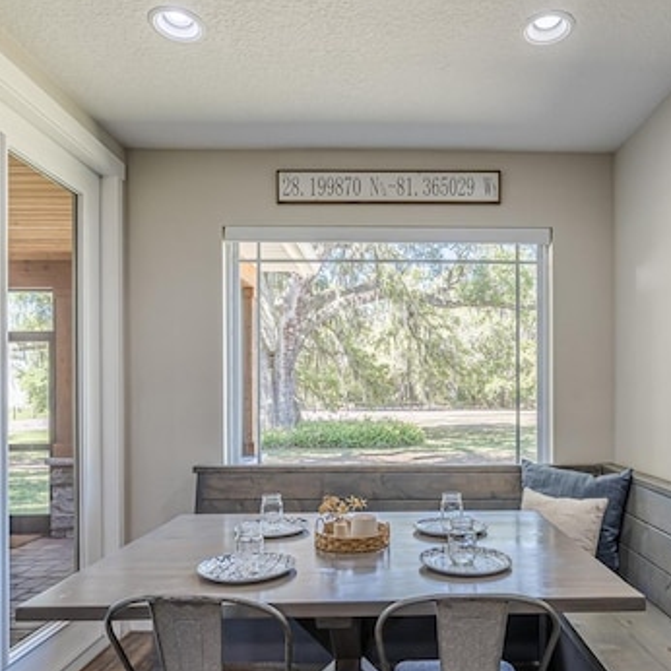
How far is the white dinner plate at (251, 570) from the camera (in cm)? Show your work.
Opposite edges: (195, 570), (295, 566)
Real size ≈ 28.4 cm
Size in the image = sqrt((295 - 195)^2 + (570 - 566)^2) = 100 px
Focal length ≈ 580 px
Distance from the camera = focal length * real size / size in the image = 580 * 28.4 / 100 = 164.7 cm
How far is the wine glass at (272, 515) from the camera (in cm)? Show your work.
Opposite edges: (268, 493), (273, 530)
Real size ≈ 13.6 cm
Size in the image = sqrt((273 - 268)^2 + (530 - 493)^2) = 37 px
Distance from the camera = focal length * real size / size in the image = 580 * 13.6 / 37 = 213.2 cm
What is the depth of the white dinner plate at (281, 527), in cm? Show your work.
Opposite edges: (262, 530), (308, 524)
Real size ≈ 17.1 cm
Size in the image = sqrt((308 - 262)^2 + (530 - 524)^2) = 46 px
Distance from the camera = focal length * real size / size in the image = 580 * 17.1 / 46 = 215.6 cm
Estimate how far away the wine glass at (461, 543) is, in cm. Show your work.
Opposite edges: (462, 514), (461, 566)
Real size ≈ 16.7 cm
Size in the image = sqrt((462 - 461)^2 + (566 - 514)^2) = 52 px
Distance from the camera = focal length * real size / size in the image = 580 * 16.7 / 52 = 186.3 cm
